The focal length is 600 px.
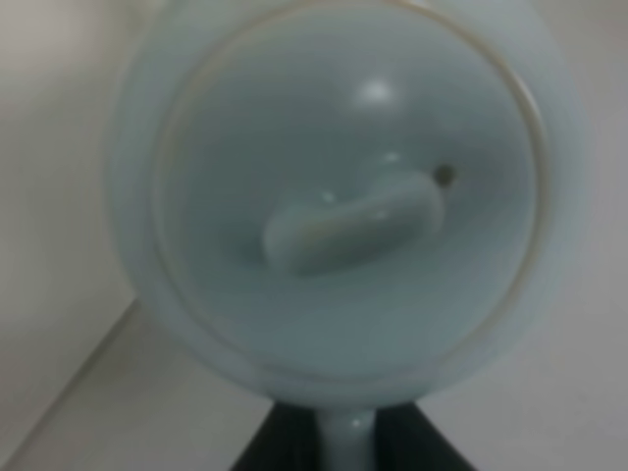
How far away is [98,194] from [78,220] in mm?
10

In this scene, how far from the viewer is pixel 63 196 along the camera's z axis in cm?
18.4

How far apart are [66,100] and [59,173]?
0.023m

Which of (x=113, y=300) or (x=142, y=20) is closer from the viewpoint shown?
(x=142, y=20)

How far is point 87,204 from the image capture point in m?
0.193

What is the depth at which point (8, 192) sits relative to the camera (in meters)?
0.169

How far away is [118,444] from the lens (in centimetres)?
26.5

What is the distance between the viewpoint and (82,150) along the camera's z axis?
0.181m

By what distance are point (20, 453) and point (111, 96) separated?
143mm

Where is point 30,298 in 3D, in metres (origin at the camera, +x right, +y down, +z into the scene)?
(-0.092, 0.020, 0.195)

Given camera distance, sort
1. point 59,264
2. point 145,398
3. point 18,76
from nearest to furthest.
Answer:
point 18,76 → point 59,264 → point 145,398

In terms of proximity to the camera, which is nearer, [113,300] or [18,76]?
[18,76]

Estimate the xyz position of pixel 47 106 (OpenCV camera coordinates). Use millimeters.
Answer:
(-73, -36, 165)

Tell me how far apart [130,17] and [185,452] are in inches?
7.06

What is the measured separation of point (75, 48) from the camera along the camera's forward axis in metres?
0.163

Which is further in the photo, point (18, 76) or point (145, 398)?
point (145, 398)

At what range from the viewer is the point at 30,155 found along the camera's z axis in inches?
6.62

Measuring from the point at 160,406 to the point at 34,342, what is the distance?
0.233ft

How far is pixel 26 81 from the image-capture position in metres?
0.157

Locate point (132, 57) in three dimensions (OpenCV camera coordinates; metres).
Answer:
(-0.054, -0.053, 0.178)

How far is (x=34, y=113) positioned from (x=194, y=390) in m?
0.138

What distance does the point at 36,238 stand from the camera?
0.605 ft

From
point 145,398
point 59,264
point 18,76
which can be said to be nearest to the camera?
point 18,76
